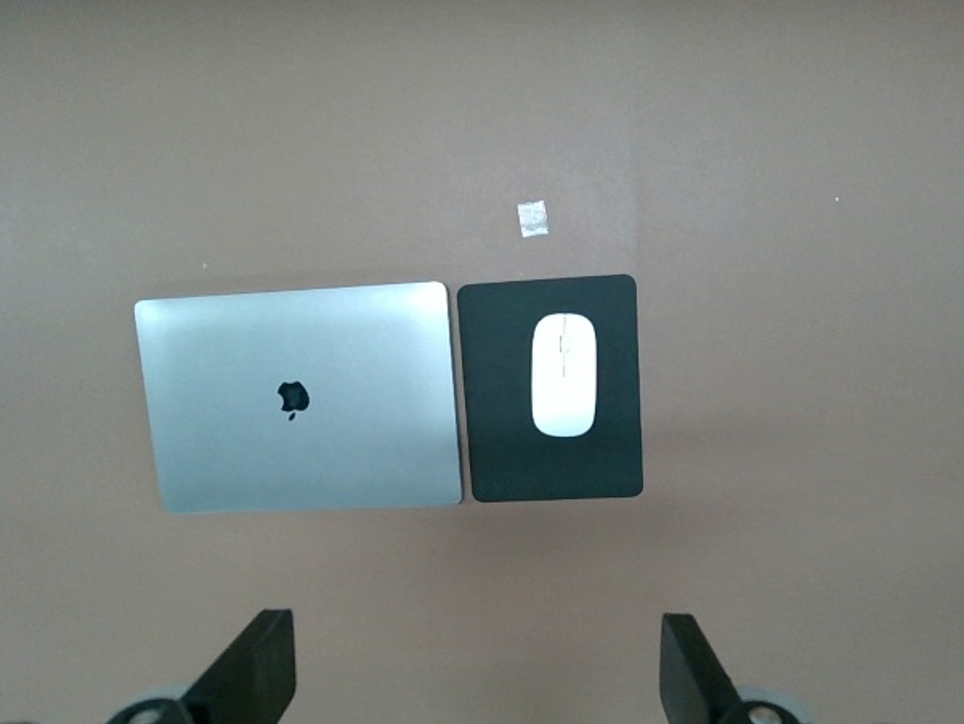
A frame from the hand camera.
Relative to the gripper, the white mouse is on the right.
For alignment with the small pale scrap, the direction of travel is right.
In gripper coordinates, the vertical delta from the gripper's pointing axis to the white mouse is 0.077 m up.
